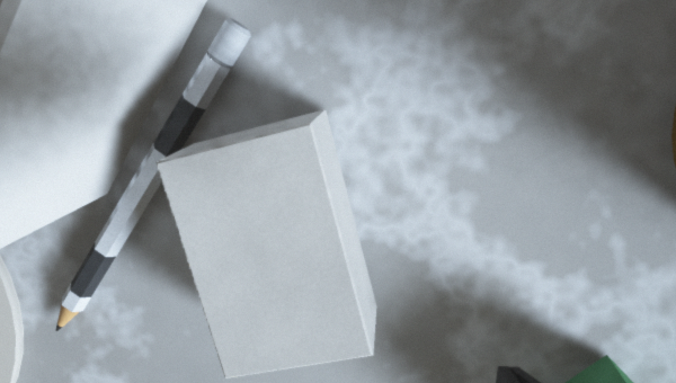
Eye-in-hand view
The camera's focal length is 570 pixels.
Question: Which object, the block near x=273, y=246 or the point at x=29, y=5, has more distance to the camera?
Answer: The block near x=273, y=246

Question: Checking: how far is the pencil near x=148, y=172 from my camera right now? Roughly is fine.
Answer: 6 inches

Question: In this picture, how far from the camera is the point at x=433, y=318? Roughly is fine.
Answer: 6 inches

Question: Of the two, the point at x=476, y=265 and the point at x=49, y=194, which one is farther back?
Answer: The point at x=476, y=265

